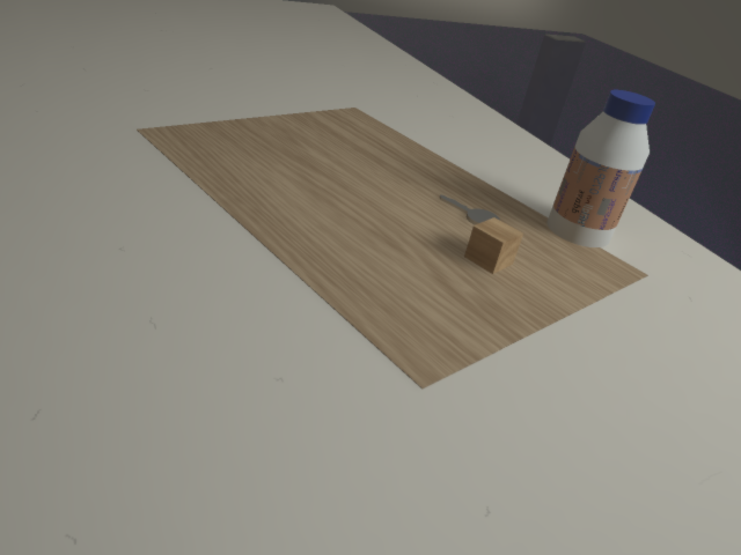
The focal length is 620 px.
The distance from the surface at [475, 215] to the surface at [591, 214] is 81 mm.
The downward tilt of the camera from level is 33°.
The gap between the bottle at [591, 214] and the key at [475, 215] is 40 mm.
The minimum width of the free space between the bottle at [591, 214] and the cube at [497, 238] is 68 mm.
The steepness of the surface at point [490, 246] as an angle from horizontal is 90°.
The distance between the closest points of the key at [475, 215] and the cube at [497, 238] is 29 mm.
